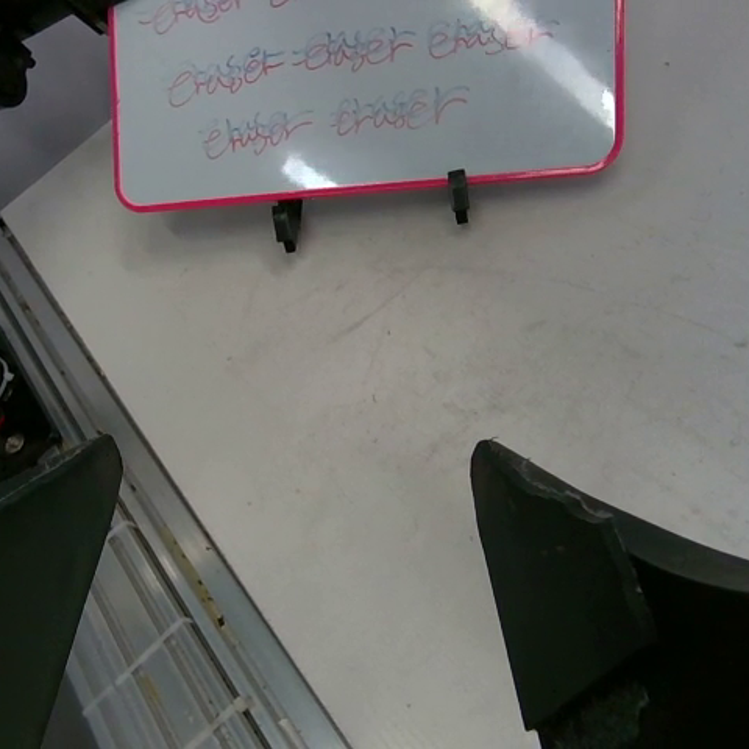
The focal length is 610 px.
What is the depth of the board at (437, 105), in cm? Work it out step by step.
Actual size ≈ 41.7 cm
Edge pixels: (114, 105), (623, 105)
Size in pixels = 623 − 114 = 509 px
Distance = focal length × actual size / size in pixels = 610 × 41.7 / 509 = 50.0 cm
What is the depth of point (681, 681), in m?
0.07
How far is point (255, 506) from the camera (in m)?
0.45
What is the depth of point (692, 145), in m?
0.46
